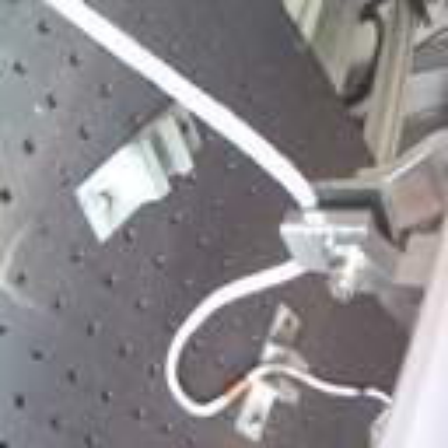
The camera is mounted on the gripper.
Point to any fixture, then give the depth in millimeters. [138, 166], 215 mm
